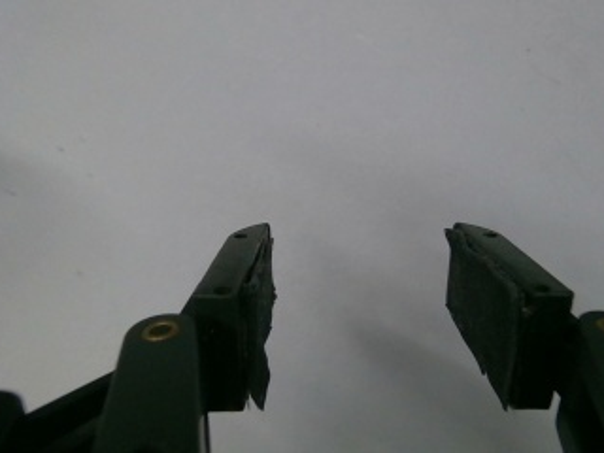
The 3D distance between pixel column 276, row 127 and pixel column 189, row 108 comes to 1.7 inches.
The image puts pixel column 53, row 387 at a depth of 5.9 inches.
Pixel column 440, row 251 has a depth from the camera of 6.1 inches.
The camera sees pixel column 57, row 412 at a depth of 2.4 inches.
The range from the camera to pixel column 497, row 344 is 3.0 inches.
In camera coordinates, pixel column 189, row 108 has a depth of 7.7 inches.
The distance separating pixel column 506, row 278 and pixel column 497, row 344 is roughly 0.5 inches.
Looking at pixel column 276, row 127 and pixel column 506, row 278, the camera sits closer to pixel column 506, row 278.
